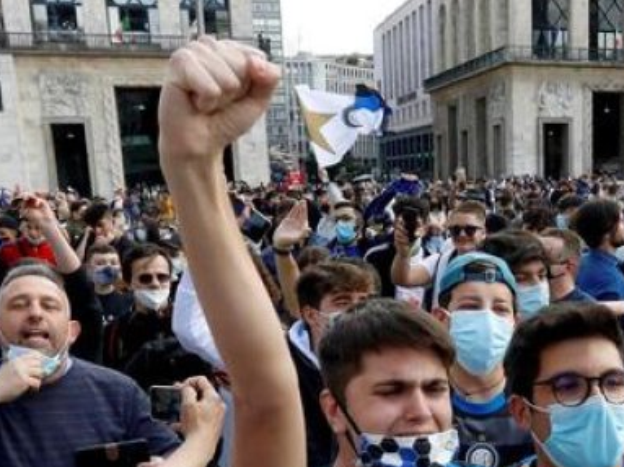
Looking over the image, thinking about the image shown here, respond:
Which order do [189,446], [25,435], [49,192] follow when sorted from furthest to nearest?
[49,192]
[25,435]
[189,446]

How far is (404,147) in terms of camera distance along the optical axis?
72.9 meters

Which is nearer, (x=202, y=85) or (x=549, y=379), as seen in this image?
(x=202, y=85)

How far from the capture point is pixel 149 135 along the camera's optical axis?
4274 cm

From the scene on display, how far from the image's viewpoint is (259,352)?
4.95ft

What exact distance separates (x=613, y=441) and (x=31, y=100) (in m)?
37.8

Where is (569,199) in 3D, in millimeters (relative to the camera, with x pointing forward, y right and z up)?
(11784, 3789, 538)

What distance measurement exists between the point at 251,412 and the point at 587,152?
41.9 meters

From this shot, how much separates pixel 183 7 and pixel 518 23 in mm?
15089

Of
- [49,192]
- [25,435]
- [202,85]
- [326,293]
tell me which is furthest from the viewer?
[49,192]

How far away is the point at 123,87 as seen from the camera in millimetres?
38431

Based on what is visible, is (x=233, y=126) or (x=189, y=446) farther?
(x=189, y=446)

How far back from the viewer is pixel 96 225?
31.6ft

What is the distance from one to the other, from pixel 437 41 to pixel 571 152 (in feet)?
62.0

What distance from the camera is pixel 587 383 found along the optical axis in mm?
1952

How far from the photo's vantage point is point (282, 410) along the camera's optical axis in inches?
59.3

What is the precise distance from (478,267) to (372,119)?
8.50 meters

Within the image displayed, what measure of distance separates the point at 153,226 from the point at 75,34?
2781 centimetres

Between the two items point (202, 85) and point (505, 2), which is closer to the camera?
point (202, 85)

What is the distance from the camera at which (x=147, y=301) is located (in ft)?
18.7

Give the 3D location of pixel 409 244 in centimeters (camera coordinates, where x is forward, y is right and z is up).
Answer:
(706, 85, -10)

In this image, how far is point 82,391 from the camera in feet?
10.9

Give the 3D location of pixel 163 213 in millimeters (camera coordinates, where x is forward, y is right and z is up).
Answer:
(15127, -2249, 268)
